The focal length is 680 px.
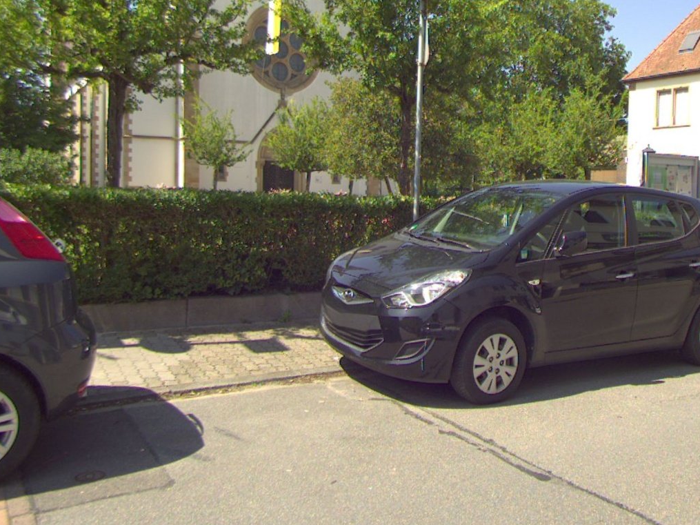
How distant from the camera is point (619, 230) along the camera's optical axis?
18.2 ft

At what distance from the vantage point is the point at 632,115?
3644 cm

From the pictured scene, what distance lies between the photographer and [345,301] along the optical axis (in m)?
5.28

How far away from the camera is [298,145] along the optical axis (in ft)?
99.7

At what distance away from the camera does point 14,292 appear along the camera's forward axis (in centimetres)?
350

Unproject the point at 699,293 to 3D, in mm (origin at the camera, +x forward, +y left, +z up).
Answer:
(6041, -3205, -277)

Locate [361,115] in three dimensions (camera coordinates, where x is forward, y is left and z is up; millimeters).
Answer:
(17766, -330, 3732)

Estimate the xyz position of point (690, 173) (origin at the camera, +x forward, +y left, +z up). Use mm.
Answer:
(10889, -5685, 1413)

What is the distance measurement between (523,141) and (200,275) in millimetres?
19639

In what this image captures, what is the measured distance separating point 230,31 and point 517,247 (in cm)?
354

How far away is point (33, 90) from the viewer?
3646 centimetres

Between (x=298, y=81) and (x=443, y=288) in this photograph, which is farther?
(x=298, y=81)

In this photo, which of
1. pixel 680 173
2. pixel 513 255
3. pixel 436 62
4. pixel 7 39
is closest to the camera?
pixel 513 255

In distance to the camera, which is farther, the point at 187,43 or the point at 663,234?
the point at 187,43

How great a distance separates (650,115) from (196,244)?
3429 centimetres

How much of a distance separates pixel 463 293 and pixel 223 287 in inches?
120

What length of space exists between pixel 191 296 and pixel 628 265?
4088mm

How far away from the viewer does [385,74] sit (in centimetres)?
895

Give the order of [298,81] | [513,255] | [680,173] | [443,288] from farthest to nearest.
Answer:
1. [298,81]
2. [680,173]
3. [513,255]
4. [443,288]

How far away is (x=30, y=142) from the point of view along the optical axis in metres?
37.7

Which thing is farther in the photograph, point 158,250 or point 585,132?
point 585,132

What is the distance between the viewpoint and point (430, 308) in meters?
4.68

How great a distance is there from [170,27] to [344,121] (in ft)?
40.0
